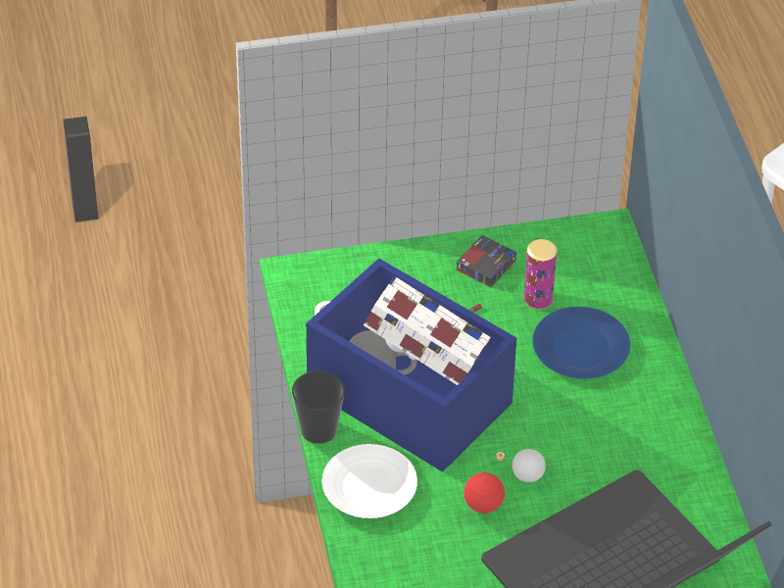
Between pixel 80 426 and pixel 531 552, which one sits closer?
pixel 531 552

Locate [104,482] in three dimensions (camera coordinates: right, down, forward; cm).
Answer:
(-61.0, 40.0, 545.5)

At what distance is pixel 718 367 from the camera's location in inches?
171.78

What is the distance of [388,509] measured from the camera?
4.32 meters

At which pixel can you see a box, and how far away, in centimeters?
(486,261), 469.9 centimeters

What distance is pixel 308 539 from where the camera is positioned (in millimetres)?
5357

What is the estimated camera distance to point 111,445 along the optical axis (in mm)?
5525

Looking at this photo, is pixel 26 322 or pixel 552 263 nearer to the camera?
pixel 552 263

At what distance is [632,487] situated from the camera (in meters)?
4.36

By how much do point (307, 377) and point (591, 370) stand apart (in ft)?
1.69

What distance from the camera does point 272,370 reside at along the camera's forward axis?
5.13 m

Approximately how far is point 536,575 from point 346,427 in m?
0.45

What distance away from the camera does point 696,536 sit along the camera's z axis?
428.7 cm

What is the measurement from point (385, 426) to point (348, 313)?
21.2 centimetres

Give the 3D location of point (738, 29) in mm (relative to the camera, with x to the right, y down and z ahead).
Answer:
(873, -666, 6485)

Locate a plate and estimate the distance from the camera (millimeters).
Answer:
[581,342], 4594 millimeters

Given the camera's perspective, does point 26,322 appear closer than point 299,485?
No

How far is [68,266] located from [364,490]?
5.676ft

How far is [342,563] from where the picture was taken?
167.51 inches
